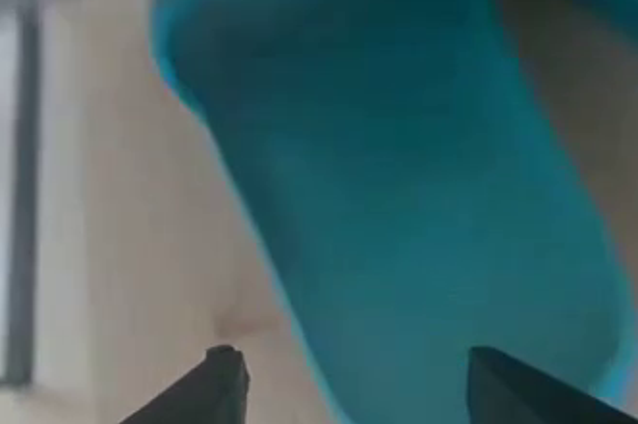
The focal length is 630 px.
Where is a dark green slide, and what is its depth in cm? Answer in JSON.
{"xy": [338, 60], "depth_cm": 21.9}
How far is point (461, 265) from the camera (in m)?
0.184
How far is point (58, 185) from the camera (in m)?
0.256
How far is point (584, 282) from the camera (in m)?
0.171
